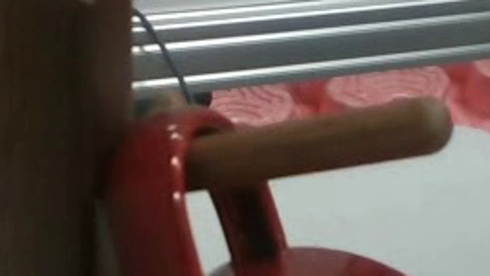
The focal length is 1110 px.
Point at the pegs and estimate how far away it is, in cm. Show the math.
Location: (322, 146)
Opposite edges: (188, 164), (451, 123)
Size in the image = √((451 − 188)² + (164 − 123)²) = 266 px
Real size ≈ 4.5 cm
Depth = focal length × real size / size in the image = 1110 × 4.5 / 266 = 18.8 cm
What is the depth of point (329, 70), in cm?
78.4
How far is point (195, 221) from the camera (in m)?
0.557
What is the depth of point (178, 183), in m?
0.182
